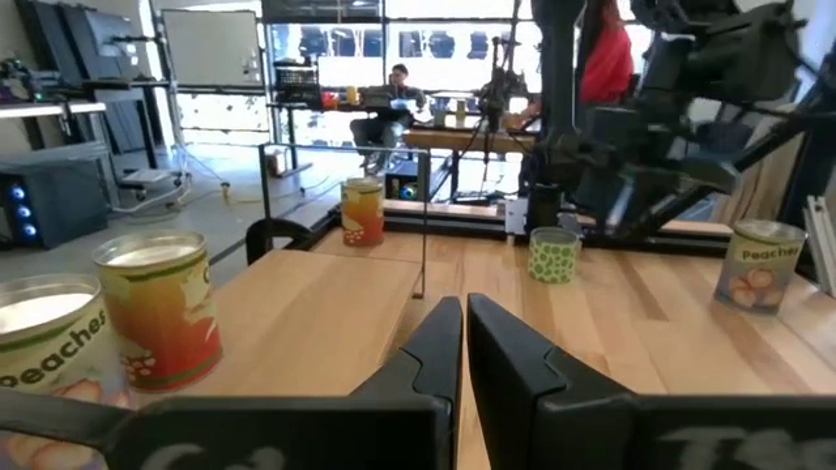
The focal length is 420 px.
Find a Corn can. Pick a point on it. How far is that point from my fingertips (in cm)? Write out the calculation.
Where the fingertips would meet: at (461, 313), depth ~ 11.0 cm
Corn can: at (361, 188), depth ~ 63.5 cm
Ahead = object depth - fingertip depth = 63.5 - 11.0 = 52.5 cm
Right of the fingertips ~ -10.2 cm
Down from the fingertips ~ -9.5 cm
Distance = sqrt(ahead**2 + right**2 + down**2) = sqrt(52.5**2 + (-10.2)**2 + (-9.5)**2) = 54.3 cm
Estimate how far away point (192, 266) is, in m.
0.28
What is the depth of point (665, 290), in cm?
55.0
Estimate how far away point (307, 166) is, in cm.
360.7
